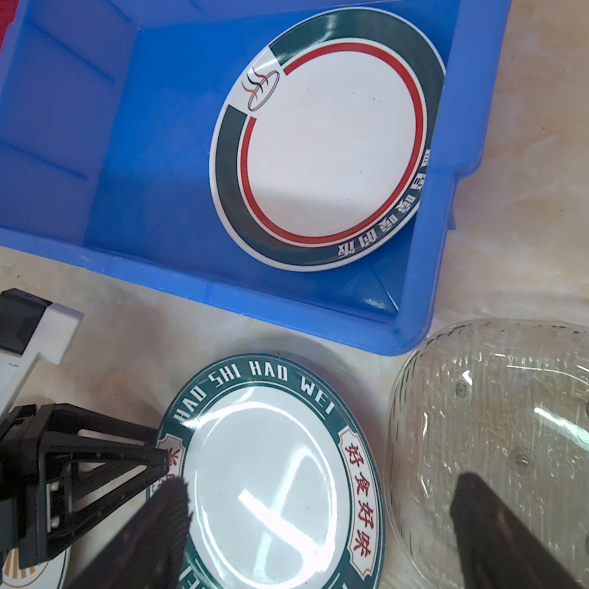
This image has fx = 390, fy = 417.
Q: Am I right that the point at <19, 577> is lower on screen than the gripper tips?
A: Yes.
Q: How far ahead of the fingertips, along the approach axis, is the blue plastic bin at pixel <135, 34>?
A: Estimated 39.2 centimeters.
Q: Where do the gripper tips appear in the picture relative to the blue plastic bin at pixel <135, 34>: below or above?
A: The gripper tips appear below the blue plastic bin at pixel <135, 34> in the picture.
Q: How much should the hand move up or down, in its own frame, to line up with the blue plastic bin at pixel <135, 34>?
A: You'd move 11.7 centimeters up.
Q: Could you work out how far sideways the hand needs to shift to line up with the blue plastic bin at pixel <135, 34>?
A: Looks like 18.2 centimeters left.
